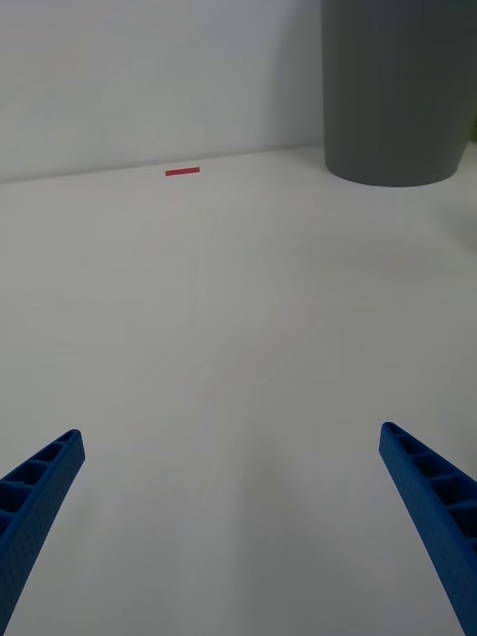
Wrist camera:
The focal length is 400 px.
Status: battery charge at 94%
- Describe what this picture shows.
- Two blue gripper fingers reach over a mostly empty white surface, with a dark gray round container and a small red strip near the back.
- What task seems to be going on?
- Unclear; the open gripper isn't holding anything
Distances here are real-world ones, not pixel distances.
- The spot at (117,323) from the spot at (276,178), distance?
- 29.3 cm
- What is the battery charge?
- 94%
- Estimate the distance from the camera to the spot at (101,386).
- 24.2 cm
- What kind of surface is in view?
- A plain white surface, like a tabletop
- what is distance between the gray bin at (400,85) and the spot at (116,177)
- 35.0 cm
